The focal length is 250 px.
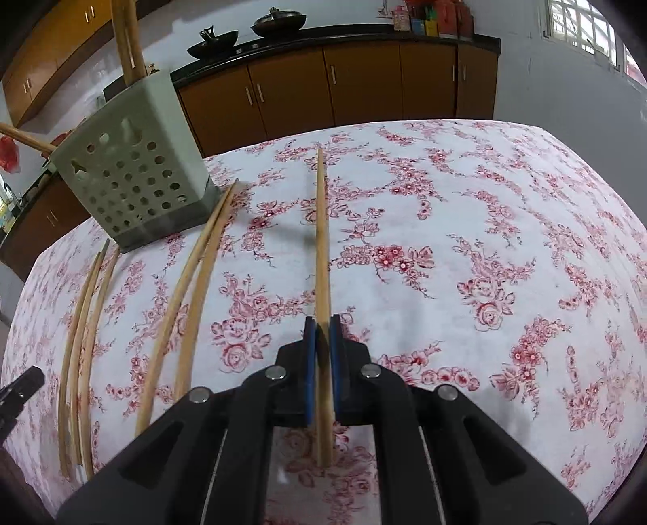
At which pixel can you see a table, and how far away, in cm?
[506, 226], 15.6 cm

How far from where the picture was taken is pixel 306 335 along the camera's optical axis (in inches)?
4.10

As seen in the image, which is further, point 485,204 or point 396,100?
point 396,100

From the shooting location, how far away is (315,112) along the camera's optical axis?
115.9cm

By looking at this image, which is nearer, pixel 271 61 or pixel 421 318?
pixel 421 318

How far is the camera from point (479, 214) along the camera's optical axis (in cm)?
16.8

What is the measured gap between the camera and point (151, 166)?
154 millimetres

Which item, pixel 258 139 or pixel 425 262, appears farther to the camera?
pixel 258 139

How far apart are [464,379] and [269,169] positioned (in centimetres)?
25.5

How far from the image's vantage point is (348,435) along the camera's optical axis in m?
0.095

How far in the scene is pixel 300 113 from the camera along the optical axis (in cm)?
115.0

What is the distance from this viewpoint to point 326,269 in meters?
0.155

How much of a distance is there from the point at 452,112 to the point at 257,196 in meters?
1.599

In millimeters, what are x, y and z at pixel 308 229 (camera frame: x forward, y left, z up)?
(182, 11, 25)

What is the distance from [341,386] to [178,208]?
0.201m

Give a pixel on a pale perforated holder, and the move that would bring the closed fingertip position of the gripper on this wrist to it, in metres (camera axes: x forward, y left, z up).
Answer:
[133, 177], offset (0.026, 0.160, 0.109)

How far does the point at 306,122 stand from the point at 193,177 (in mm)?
1233

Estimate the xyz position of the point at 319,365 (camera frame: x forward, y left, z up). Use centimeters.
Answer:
(11.3, 0.1, -4.9)

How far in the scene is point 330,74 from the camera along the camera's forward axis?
0.995m

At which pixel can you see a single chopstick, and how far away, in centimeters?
(322, 226), 17.9 centimeters
